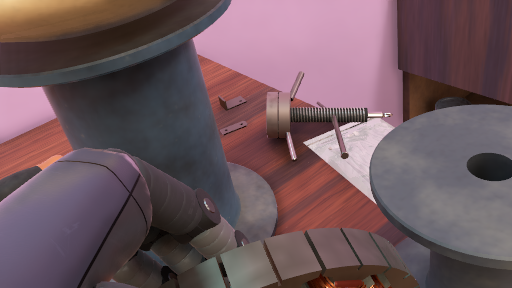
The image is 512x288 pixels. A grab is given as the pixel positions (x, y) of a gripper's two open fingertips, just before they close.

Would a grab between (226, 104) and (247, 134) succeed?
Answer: No

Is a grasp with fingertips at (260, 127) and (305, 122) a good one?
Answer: Yes

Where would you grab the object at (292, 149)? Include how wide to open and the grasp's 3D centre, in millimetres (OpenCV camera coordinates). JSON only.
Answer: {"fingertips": [[256, 137], [305, 131]], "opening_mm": 44, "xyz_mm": [22, -9, 427]}

